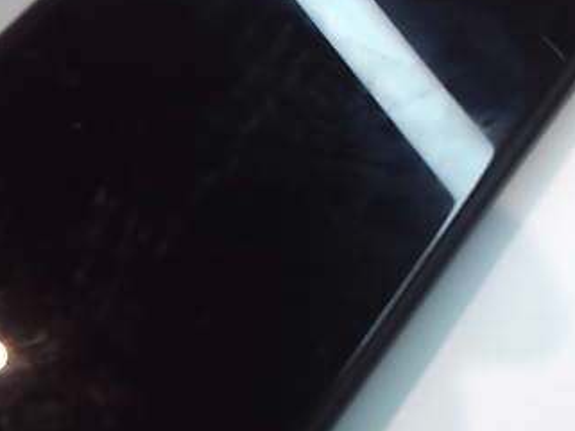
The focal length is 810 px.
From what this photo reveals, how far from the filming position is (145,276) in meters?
0.120

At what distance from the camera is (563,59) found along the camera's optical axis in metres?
0.131

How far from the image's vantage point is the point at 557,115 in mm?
131

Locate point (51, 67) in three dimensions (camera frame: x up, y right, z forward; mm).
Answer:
(26, -41, 145)

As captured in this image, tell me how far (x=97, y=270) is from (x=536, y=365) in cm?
6.5

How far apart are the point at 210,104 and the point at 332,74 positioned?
21 mm

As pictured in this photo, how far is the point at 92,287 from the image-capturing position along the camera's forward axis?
121 millimetres

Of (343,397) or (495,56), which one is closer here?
(343,397)

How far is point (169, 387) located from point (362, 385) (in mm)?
27

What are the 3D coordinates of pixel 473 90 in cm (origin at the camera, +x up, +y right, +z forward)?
(2.0, 2.9, 12.8)

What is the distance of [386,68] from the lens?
13.2 centimetres

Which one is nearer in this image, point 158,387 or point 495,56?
point 158,387

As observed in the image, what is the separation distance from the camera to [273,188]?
0.124 metres

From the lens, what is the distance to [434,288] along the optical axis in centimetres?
12.0

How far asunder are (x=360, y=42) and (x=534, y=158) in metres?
0.034

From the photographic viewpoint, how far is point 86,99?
0.460 feet

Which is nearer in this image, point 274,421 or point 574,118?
point 274,421

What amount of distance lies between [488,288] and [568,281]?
11mm

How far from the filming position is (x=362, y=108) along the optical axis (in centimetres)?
12.9

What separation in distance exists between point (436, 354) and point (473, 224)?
0.020 m

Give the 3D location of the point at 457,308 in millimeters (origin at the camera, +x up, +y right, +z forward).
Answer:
(-14, 25, 118)
